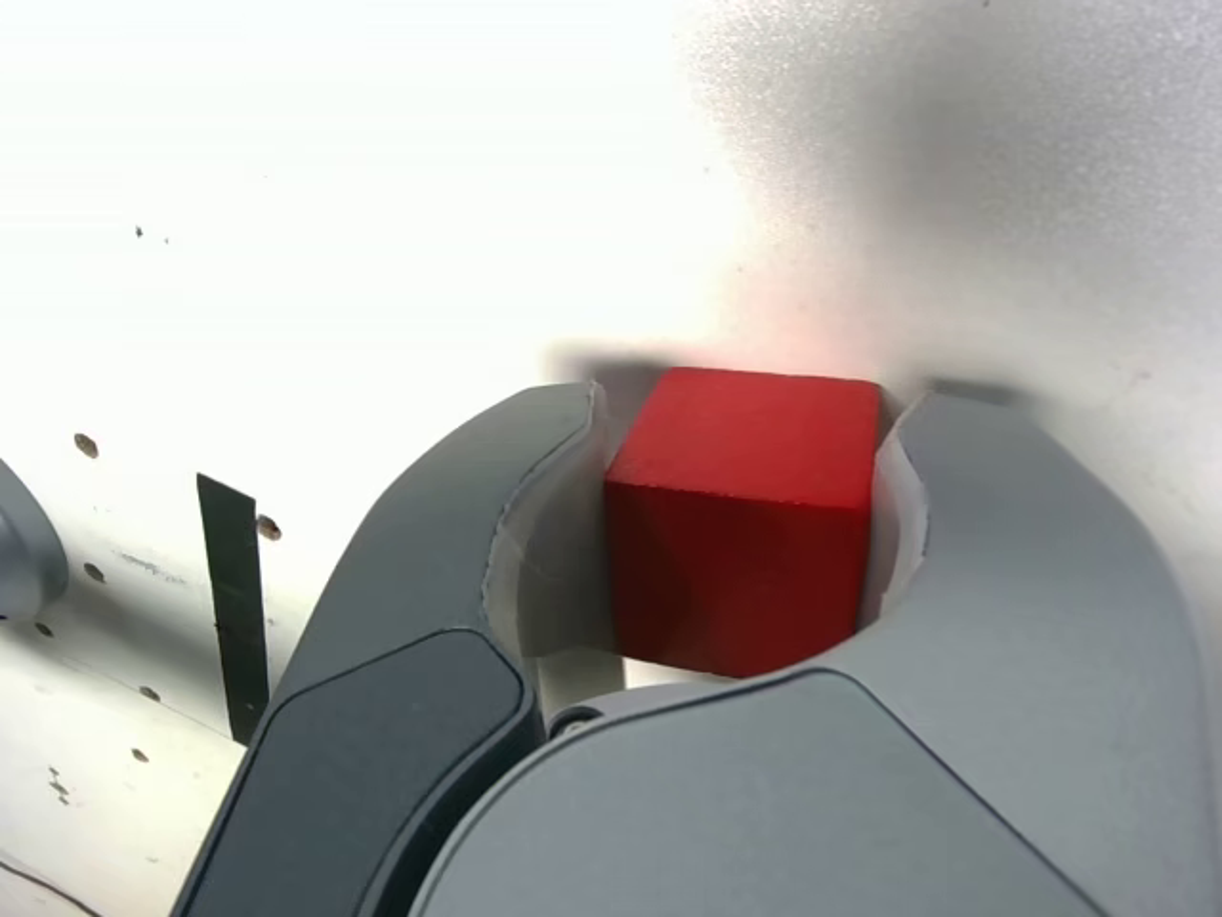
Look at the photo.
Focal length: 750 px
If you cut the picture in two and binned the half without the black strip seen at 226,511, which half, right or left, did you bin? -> Right
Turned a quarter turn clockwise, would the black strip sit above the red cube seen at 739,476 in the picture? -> Yes
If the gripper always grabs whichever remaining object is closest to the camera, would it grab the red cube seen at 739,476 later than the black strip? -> No
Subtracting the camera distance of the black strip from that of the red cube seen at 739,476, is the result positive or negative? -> Negative
